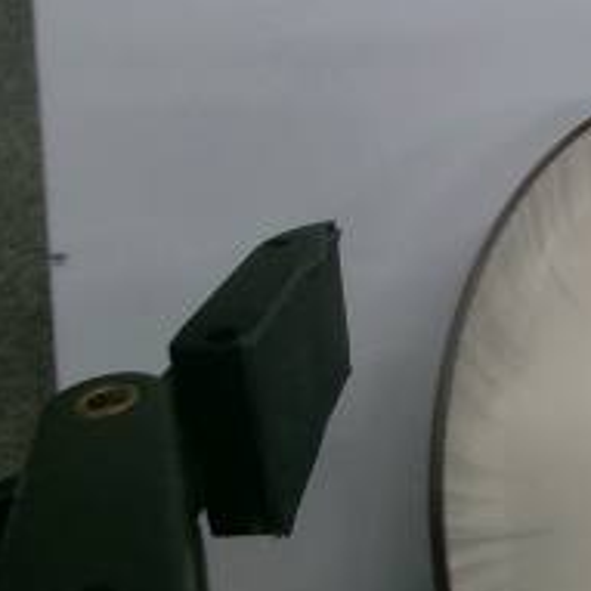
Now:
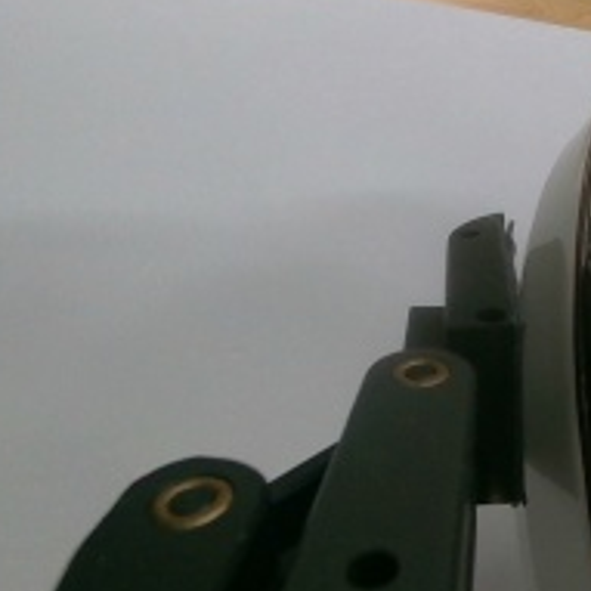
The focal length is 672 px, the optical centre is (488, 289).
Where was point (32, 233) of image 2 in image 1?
out of view
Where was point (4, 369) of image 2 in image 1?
[328, 125]
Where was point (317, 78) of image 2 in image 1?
out of view
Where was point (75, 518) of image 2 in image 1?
[419, 310]
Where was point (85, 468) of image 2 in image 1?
[424, 252]
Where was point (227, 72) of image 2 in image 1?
out of view
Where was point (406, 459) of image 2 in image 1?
on the gripper
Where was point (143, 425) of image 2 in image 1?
[485, 207]
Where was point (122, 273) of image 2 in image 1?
[445, 19]
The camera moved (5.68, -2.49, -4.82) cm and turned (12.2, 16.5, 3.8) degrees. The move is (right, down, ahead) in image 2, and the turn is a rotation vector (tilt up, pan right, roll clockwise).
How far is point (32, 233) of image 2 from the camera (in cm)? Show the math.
Same point in image 1: out of view, so can't triangulate
Depth by eye: about 21.6 cm
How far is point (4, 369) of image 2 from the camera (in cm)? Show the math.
Same point in image 1: (328, 125)
Lens distortion: too large to triangulate
Depth by eye: about 18.9 cm
